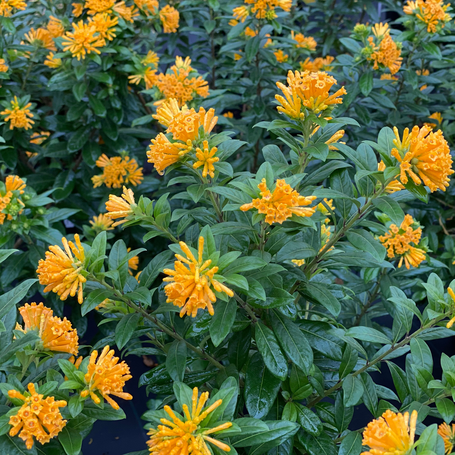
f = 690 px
Give an estimate of the overall length of the orange flower cluster seen at (280, 202). Give it in millimeters.
63
